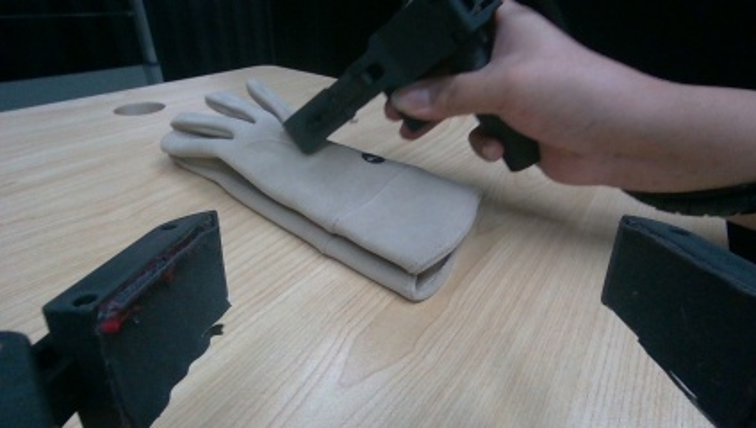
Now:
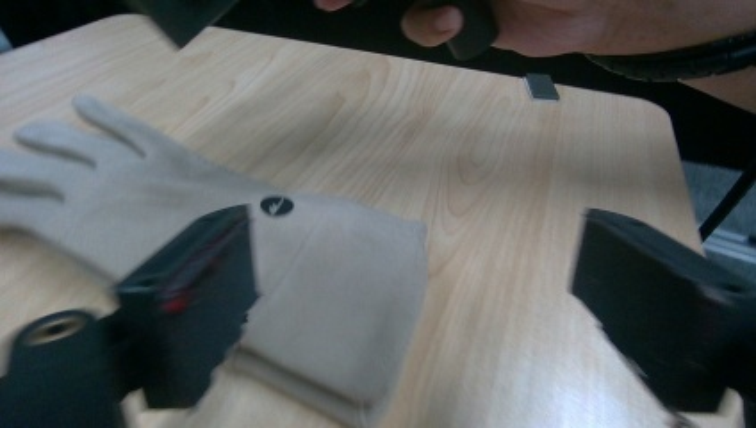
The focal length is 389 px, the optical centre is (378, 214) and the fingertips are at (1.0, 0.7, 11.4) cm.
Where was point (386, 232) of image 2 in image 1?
[449, 187]
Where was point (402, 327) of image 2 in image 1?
[452, 232]
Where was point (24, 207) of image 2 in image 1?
[204, 141]
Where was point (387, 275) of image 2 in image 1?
[447, 209]
